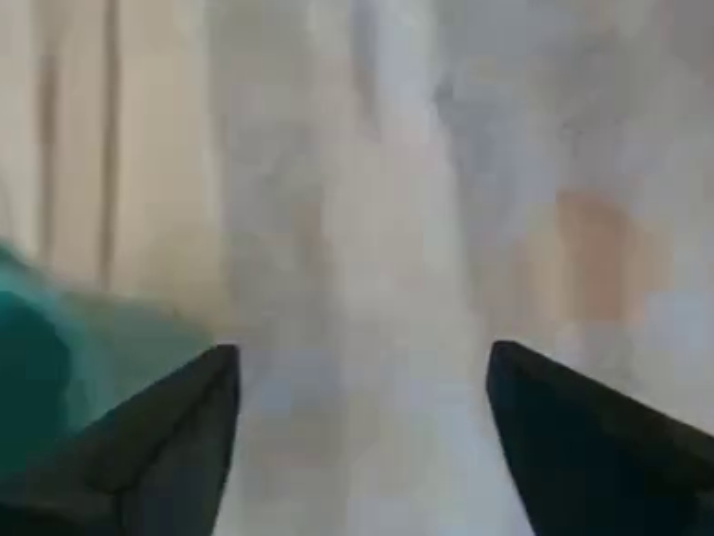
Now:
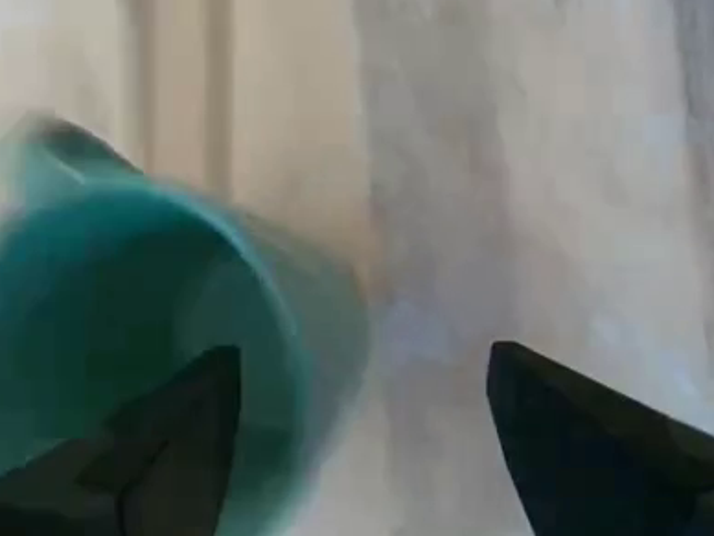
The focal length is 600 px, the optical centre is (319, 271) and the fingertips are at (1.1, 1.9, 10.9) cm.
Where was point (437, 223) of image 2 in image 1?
[276, 294]
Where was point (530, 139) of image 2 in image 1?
[349, 229]
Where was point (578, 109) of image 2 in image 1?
[384, 207]
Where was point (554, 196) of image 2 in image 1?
[367, 276]
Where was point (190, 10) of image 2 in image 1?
[89, 128]
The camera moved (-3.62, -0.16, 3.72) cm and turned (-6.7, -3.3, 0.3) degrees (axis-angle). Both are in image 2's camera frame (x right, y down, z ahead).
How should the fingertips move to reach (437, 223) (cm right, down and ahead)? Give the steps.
In image 1: (276, 294)
Lens distortion: small
With the camera's turn undone = (276, 294) rotated by (6.7, 3.3, -0.3) degrees = (311, 224)
Parallax in x = 311 - 437 = -126 px
Pixels from centre = 311 - 319 = -8 px
Depth = (focal length * move right - pixels from centre * move ahead) / parallax = (600 * (-3.62) - (-8) * 3.72) / (-126) = (-2172 - (-29.76)) / (-126) = -2142.24 / (-126) = 17.0 cm
Right of the camera = (x - centre x) * depth / focal length = (437 - 319) * 17.0 / 600 = 3.3 cm
Down from the camera = (y - centre y) * depth / focal length = (223 - 271) * 17.0 / 600 = -1.4 cm
Offset = (right, down, depth) - fingertips = (3.3, -1.4, 17.0) - (1.1, 1.9, 10.9) = (2.2, -3.3, 6.1) cm
Would the fingertips close on that exact spot? no
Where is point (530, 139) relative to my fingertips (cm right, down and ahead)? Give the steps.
In image 1: (349, 229)
Lens distortion: small
With the camera's turn undone = (349, 229) rotated by (6.7, 3.3, -0.3) degrees = (384, 157)
Parallax in x = 384 - 530 = -146 px
Pixels from centre = 384 - 319 = 65 px
Depth = (focal length * move right - pixels from centre * move ahead) / parallax = (600 * (-3.62) - 65 * 3.72) / (-146) = (-2172 - 241.8) / (-146) = -2413.8 / (-146) = 16.5 cm
Right of the camera = (x - centre x) * depth / focal length = (530 - 319) * 16.5 / 600 = 5.8 cm
Down from the camera = (y - centre y) * depth / focal length = (139 - 271) * 16.5 / 600 = -3.6 cm
Offset = (right, down, depth) - fingertips = (5.8, -3.6, 16.5) - (1.1, 1.9, 10.9) = (4.7, -5.5, 5.6) cm
Would the fingertips close on that exact spot? no
